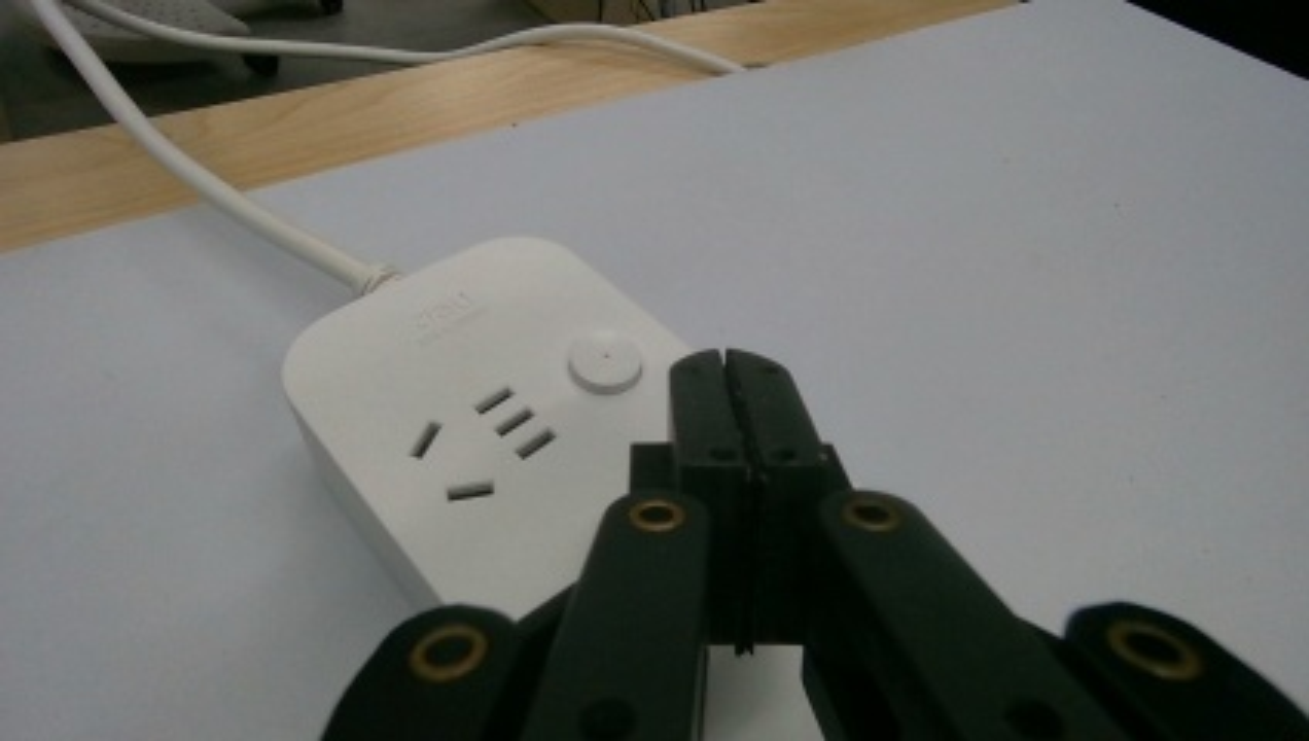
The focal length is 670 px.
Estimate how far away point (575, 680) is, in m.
0.05
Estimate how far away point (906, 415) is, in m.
0.17
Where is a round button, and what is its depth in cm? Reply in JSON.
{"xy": [603, 350], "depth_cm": 13.2}
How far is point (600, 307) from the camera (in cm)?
14.3
